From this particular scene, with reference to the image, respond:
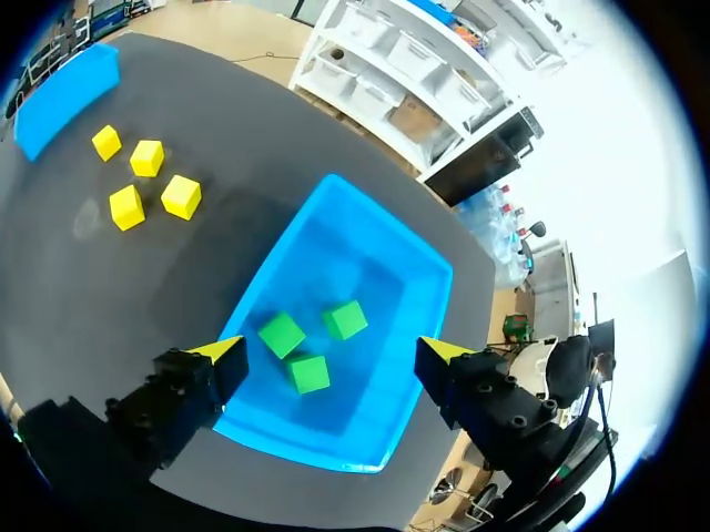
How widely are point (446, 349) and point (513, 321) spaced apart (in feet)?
6.093

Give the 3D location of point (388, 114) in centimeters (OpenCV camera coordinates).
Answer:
(31.3, -94.8, 130.7)

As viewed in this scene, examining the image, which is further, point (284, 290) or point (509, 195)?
point (509, 195)

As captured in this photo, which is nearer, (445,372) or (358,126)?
(445,372)

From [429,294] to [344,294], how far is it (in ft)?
0.306

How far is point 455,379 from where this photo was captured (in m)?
0.066

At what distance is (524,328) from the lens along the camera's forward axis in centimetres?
126.4

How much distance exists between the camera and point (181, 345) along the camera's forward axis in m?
0.168

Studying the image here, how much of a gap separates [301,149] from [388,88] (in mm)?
1215

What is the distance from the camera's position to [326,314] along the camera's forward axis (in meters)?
0.212

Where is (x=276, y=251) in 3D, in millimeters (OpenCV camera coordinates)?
(-45, -6, 160)

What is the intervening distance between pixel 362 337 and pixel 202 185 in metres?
0.242

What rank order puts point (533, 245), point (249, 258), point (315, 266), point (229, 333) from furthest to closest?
point (533, 245) > point (315, 266) > point (249, 258) > point (229, 333)

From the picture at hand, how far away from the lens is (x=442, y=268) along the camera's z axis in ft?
0.787

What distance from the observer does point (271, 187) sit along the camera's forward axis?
0.252 meters

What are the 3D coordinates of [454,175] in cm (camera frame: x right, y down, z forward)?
(75.4, -55.7, 136.6)

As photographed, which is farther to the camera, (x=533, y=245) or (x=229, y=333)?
(x=533, y=245)

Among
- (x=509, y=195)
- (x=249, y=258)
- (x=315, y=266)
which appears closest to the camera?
(x=249, y=258)

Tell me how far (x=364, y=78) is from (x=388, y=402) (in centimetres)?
143.9

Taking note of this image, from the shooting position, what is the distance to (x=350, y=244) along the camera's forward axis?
26.5 cm

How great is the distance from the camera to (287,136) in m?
0.284

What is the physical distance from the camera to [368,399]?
210mm

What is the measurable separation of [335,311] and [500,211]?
1.504m
